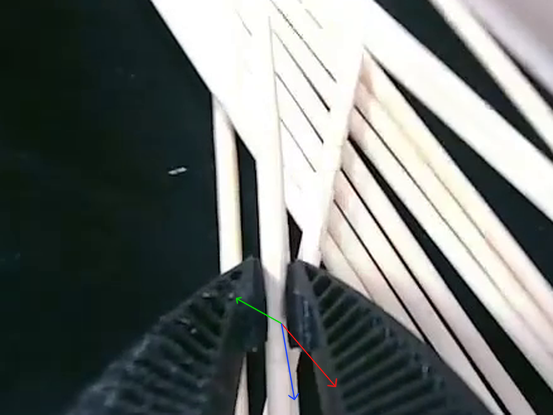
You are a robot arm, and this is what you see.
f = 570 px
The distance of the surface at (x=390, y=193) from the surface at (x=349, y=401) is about three inches.
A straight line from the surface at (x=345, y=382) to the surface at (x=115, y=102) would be four inches long.
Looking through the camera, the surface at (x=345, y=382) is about four inches away.
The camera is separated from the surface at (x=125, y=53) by six inches.
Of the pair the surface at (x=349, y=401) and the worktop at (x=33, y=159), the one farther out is the worktop at (x=33, y=159).
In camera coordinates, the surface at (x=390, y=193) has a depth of six inches.
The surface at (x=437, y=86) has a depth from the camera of six inches.
